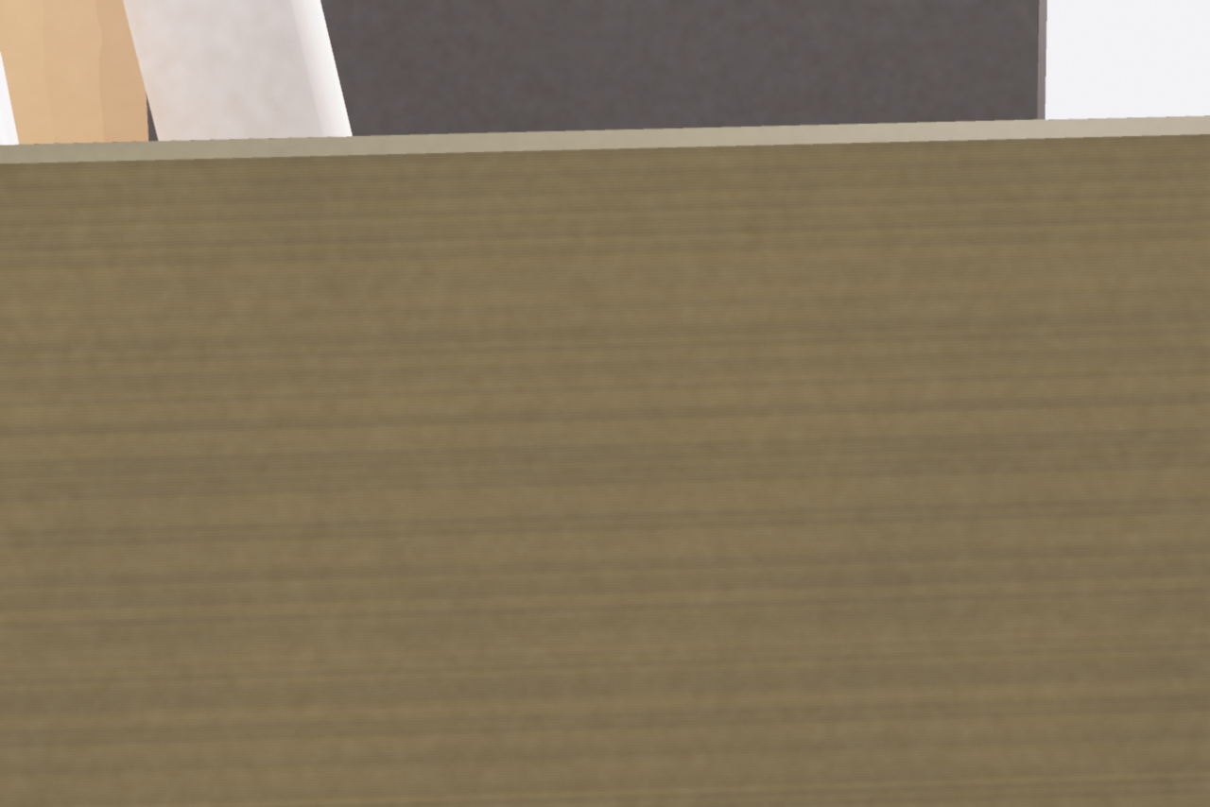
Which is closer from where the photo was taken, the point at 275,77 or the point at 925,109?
the point at 275,77

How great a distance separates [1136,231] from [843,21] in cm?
89.1

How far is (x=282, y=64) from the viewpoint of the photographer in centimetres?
105.7

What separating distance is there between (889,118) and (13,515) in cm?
92.2

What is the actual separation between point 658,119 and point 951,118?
15.7 cm

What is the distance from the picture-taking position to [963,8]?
5.265ft

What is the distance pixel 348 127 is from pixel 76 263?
344mm

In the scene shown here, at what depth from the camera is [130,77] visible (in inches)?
194.62

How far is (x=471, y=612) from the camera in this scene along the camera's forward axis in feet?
2.546

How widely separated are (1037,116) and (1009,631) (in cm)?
83.9

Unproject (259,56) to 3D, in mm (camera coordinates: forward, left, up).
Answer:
(1053, 100, 101)

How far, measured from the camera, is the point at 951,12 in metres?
1.609

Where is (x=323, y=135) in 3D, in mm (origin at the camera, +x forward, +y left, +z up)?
(1070, 83, 79)

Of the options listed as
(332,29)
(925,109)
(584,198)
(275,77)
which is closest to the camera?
(584,198)

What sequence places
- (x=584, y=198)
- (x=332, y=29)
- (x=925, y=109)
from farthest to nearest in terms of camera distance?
(x=332, y=29)
(x=925, y=109)
(x=584, y=198)

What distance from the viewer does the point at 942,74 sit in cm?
161.8

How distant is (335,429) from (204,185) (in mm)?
59

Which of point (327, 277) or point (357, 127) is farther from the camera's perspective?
point (357, 127)

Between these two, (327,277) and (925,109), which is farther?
(925,109)

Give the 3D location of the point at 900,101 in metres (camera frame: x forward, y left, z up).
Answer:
(1.634, -0.133, 0.136)

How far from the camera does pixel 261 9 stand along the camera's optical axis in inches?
41.34

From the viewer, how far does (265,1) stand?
105.0cm

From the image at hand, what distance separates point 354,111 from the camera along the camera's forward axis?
1809 mm
